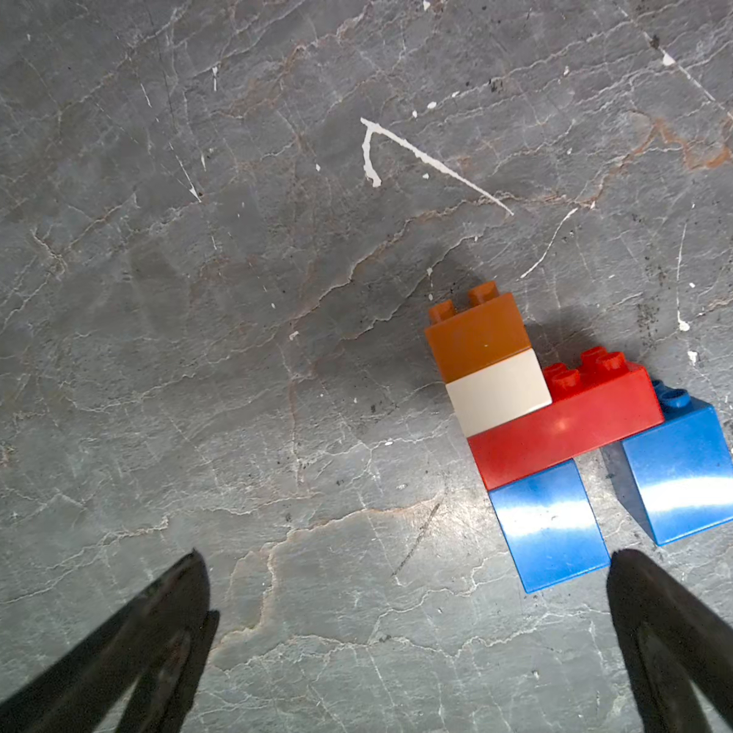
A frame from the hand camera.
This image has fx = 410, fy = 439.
How wide is the white brick at x=498, y=393 from the gripper's point of view, in m? 0.019 m.
If you measured straight from the orange brick at x=477, y=336 to the red bar at x=567, y=426 with a ruler, what would you get, in m? 0.041 m.
From end to end, how long is the white brick at x=498, y=393, in m? 0.031 m.
